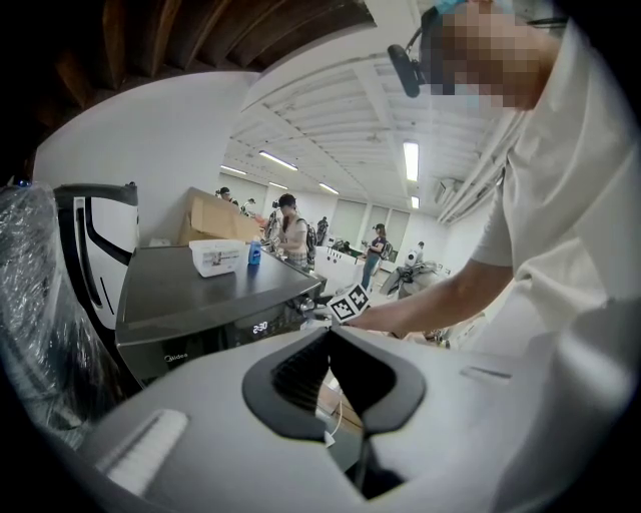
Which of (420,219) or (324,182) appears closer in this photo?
(420,219)

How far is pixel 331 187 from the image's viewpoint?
182.37 inches

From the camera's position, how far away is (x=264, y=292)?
0.415 metres

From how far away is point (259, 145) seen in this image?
3.224m

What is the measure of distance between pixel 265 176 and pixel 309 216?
211.9 centimetres

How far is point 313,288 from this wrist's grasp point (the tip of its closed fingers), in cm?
43.2

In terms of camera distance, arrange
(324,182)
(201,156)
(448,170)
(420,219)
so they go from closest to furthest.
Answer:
(201,156) < (448,170) < (420,219) < (324,182)

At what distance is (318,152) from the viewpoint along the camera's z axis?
3.035 metres

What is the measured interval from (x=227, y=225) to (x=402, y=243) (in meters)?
4.517

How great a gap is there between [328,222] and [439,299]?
4664 mm

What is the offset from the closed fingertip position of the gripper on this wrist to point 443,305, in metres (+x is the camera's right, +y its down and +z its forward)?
(0.266, 0.062, 0.172)

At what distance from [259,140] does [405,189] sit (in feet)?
12.484

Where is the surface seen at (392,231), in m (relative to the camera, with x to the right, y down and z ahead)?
(2.118, -0.695, 4.356)

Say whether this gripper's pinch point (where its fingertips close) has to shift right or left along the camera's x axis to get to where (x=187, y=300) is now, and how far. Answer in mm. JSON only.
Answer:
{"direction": "left", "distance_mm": 319}

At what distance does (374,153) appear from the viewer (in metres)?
2.542

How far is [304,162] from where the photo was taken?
3890 mm

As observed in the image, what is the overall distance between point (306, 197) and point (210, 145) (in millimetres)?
4020

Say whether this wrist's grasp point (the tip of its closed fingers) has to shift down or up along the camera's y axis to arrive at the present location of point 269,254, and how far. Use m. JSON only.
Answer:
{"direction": "up", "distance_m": 0.052}

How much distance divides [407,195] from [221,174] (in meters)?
6.466

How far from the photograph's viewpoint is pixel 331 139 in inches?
96.31

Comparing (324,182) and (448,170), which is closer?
(448,170)

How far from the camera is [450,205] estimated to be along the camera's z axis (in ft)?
9.478

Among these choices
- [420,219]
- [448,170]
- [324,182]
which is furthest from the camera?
[324,182]

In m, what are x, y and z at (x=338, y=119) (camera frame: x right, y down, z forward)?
(0.226, -2.010, 1.798)

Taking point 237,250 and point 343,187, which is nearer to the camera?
point 237,250

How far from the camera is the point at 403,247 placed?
13.948 feet

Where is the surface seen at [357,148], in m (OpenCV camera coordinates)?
(0.660, -2.048, 2.532)
